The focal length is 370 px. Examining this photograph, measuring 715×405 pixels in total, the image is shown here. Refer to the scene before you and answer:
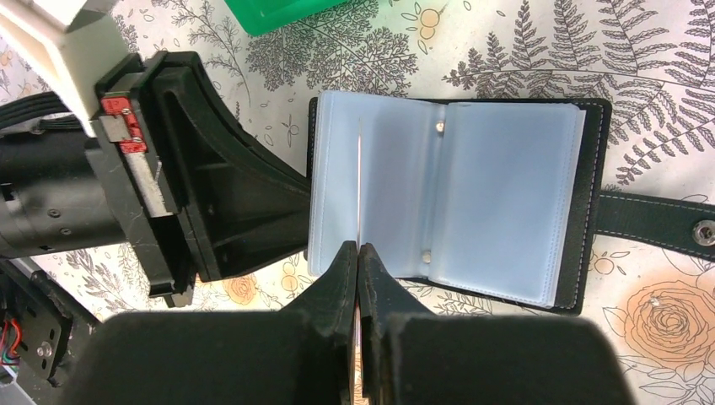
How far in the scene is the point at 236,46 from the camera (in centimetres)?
25.1

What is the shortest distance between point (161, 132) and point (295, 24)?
137 millimetres

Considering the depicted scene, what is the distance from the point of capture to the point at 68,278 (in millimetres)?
339

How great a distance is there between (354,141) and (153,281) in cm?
11.2

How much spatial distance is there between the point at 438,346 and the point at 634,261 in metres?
0.190

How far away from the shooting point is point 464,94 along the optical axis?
0.198 meters

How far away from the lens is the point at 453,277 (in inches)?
7.63

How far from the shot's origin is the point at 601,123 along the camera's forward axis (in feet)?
0.551

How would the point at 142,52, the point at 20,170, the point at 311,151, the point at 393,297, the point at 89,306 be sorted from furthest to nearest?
the point at 89,306 > the point at 142,52 > the point at 311,151 > the point at 20,170 > the point at 393,297

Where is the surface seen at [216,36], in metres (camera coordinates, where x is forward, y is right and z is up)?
(0.257, -0.103, 0.121)

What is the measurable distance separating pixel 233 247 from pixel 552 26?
0.195 metres

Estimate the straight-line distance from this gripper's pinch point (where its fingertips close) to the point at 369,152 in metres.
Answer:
0.059

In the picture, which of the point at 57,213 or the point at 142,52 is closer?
the point at 57,213

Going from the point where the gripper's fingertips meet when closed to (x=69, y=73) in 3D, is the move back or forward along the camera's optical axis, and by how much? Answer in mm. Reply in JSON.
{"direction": "back", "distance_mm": 39}

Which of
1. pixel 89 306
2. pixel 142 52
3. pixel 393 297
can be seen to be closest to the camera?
pixel 393 297

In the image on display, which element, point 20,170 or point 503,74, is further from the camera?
point 503,74

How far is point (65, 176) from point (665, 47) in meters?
0.262

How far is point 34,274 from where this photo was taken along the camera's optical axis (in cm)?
35.9

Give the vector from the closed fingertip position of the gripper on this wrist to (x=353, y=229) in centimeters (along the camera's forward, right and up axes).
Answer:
(4.2, -0.3, 0.7)

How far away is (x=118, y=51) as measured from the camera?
5.65 inches

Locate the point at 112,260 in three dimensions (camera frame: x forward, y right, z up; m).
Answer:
(0.313, -0.215, -0.046)

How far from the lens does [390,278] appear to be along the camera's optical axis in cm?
10.5

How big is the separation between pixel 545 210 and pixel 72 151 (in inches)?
8.08

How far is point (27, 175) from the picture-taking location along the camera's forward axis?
5.41 inches

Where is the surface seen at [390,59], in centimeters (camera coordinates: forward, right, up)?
(21.2, 1.7, 8.6)

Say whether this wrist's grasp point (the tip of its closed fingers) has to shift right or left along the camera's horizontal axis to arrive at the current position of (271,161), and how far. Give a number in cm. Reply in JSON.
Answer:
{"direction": "left", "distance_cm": 4.4}

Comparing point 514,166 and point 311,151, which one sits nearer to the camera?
point 514,166
